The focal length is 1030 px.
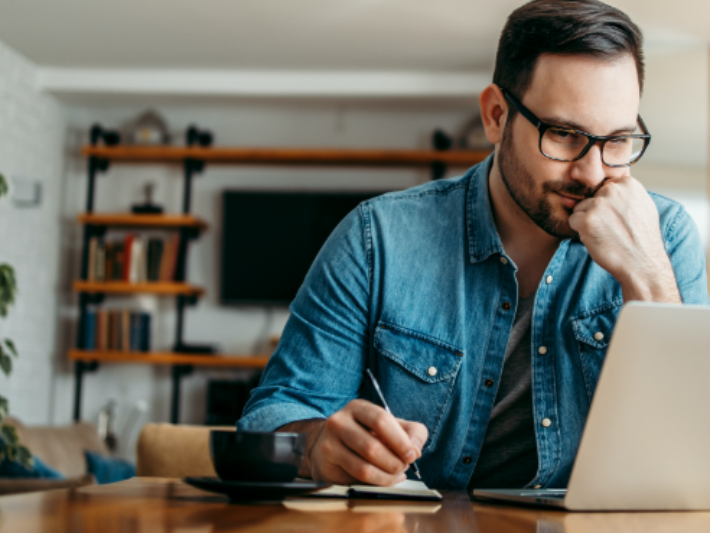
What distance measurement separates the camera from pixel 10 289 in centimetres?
327

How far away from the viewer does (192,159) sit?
6356 mm

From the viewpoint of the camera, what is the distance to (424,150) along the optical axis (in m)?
6.09

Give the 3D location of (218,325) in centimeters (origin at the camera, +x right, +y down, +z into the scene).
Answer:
(-82, 35, 638)

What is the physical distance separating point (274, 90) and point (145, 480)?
16.0 feet

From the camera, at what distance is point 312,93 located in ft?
19.5

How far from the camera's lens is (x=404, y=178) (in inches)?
245

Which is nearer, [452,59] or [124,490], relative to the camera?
[124,490]

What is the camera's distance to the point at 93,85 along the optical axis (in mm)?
6033

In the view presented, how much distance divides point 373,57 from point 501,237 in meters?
4.05

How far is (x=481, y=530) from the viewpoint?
75 cm

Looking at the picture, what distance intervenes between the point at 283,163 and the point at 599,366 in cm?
504

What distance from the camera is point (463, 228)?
1.56 m

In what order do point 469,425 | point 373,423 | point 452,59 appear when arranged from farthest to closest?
point 452,59 → point 469,425 → point 373,423

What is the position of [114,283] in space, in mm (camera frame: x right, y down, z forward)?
(-1393, 97, 6199)

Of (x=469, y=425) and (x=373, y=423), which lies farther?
(x=469, y=425)

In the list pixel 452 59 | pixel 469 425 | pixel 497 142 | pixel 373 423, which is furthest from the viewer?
pixel 452 59

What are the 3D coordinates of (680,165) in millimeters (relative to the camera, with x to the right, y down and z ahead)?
(1629, -505, 5024)

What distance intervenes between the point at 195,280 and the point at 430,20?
238cm

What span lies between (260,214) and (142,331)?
0.97 metres

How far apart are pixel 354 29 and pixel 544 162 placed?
3.73m

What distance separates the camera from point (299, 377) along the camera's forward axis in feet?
4.63

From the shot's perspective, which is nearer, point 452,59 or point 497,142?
point 497,142
